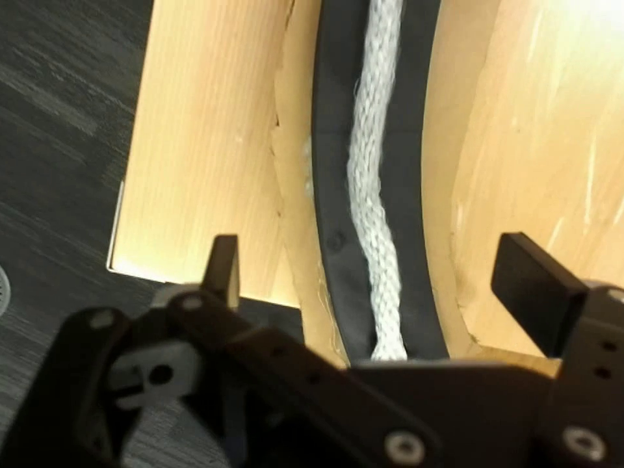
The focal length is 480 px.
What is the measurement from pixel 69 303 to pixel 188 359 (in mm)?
1363

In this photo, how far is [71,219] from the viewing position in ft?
4.10

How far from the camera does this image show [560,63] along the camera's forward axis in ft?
1.20

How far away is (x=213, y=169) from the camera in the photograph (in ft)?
1.17

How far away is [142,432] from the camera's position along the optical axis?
4.449 feet

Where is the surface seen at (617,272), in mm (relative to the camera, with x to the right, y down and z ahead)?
(257, 32, 414)

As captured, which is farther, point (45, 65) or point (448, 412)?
point (45, 65)

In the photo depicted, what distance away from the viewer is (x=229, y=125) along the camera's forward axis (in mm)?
351

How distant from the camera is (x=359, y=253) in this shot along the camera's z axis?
0.995ft

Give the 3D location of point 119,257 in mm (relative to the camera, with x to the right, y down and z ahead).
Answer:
(-150, 18, 365)

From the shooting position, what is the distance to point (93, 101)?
46.88 inches

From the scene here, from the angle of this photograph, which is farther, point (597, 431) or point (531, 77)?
point (531, 77)

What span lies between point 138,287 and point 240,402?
1312mm

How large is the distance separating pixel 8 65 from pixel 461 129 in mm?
1229

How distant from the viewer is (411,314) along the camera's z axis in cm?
31.6

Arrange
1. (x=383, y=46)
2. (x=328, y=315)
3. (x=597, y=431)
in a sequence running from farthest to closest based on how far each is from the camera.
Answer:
(x=328, y=315) > (x=383, y=46) > (x=597, y=431)

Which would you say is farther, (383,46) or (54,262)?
(54,262)

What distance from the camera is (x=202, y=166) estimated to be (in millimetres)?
356

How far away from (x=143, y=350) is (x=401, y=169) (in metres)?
0.22

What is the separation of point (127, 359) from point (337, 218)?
210mm

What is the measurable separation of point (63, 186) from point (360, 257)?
1.16 meters

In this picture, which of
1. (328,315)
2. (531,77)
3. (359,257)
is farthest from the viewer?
(531,77)

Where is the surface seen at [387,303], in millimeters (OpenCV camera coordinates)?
(48, 45, 309)
